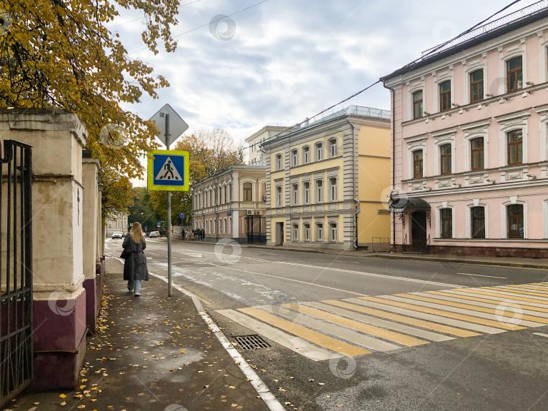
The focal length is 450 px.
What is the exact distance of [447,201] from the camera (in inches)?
1025

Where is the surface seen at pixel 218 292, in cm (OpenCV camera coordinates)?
(-140, 220, 1136)

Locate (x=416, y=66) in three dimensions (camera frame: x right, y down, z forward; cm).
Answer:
(878, -854, 2802)

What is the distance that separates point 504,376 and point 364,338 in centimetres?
198

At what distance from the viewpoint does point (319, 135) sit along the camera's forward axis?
123 feet

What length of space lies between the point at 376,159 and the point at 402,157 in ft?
19.4

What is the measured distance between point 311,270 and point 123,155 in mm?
10013

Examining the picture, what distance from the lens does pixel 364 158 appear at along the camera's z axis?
114 feet

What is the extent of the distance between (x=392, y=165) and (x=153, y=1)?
24.2 metres

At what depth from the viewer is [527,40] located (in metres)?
22.2

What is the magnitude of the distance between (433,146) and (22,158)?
2616cm

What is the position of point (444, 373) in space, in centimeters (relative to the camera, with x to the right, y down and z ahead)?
(184, 181, 490)

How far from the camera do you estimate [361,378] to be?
15.7ft

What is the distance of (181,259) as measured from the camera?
23.6m

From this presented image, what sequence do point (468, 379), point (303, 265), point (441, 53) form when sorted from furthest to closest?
1. point (441, 53)
2. point (303, 265)
3. point (468, 379)

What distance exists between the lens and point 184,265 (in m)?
19.6

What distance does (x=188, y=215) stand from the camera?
72.9 m

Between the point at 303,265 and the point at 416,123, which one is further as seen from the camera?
the point at 416,123

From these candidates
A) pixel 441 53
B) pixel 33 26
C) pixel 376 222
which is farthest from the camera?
pixel 376 222

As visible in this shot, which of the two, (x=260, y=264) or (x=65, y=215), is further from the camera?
(x=260, y=264)

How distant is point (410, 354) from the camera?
18.4 ft

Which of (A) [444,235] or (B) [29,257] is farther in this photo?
(A) [444,235]

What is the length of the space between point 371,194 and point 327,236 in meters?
4.83
